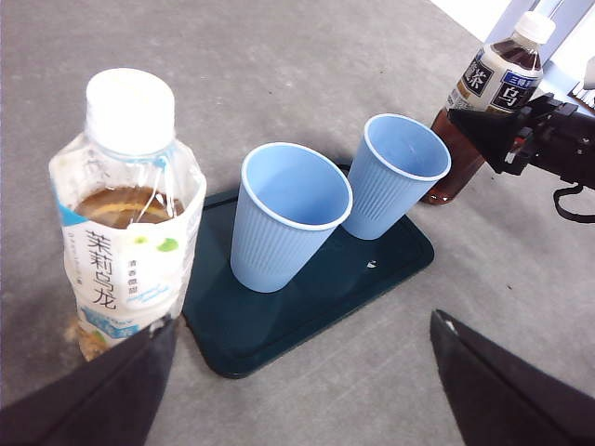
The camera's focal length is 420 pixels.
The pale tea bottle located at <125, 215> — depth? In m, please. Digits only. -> 0.168
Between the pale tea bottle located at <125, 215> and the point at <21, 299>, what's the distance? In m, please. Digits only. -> 0.193
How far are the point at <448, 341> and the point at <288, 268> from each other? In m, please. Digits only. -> 0.226
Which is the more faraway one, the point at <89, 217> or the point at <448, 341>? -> point at <89, 217>
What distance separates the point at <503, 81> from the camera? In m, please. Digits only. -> 0.383
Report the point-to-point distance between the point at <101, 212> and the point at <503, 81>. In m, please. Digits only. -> 0.360
